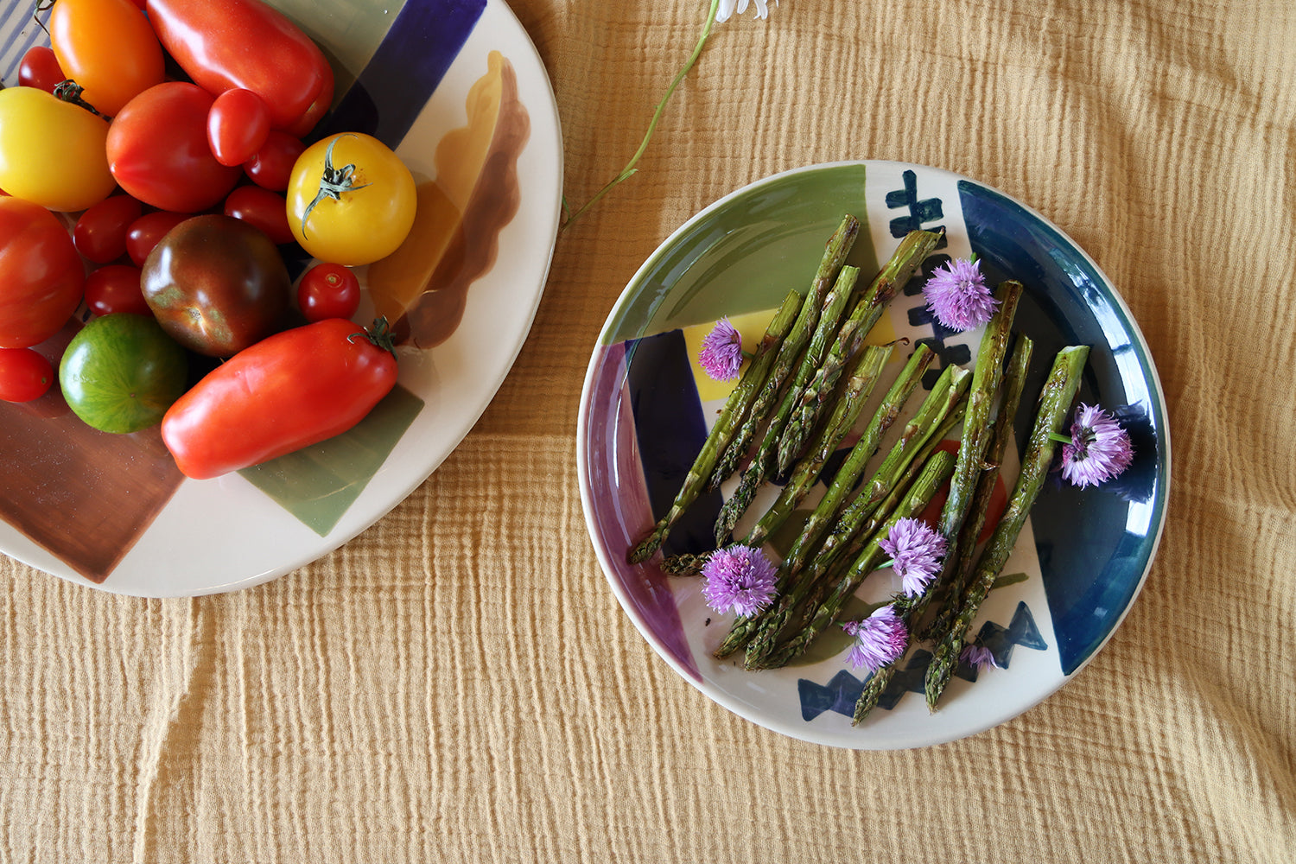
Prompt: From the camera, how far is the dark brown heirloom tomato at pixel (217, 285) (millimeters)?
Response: Roughly 323 millimeters.

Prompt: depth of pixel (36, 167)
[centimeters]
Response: Estimated at 33.7 centimeters.

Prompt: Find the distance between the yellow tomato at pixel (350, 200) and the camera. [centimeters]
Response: That's 32.9 centimeters.

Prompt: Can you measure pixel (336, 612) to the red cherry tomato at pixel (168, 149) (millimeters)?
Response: Straight line: 184 millimeters.

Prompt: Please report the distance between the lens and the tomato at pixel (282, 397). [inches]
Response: Close to 12.9 inches.

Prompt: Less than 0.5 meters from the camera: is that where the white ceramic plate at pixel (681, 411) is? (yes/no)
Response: Yes.

